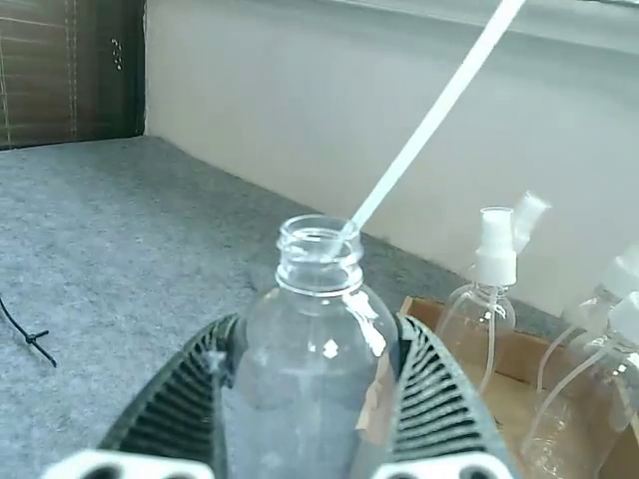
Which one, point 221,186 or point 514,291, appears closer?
point 514,291

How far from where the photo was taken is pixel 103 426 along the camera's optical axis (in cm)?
25.1

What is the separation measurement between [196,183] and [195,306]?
27.1 centimetres

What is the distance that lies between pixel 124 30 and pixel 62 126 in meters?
0.17

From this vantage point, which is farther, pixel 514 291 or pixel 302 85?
pixel 302 85

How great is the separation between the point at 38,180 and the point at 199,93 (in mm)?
241

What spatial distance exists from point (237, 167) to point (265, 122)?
0.09 m

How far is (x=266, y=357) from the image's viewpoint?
97mm

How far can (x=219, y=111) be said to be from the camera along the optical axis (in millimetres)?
633

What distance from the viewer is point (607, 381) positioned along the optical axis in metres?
0.23

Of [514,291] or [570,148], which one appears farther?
[514,291]

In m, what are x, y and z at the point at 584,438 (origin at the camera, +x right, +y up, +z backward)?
(0.147, -0.115, -0.261)

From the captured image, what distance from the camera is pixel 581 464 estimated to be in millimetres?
272

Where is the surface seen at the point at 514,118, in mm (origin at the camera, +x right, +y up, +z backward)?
(172, 114, -423)

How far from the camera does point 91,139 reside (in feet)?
2.27

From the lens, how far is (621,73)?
36.9cm

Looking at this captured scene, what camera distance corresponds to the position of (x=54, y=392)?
264 mm

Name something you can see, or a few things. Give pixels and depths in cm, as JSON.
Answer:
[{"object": "open bottle", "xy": [318, 370], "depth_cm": 9.5}]
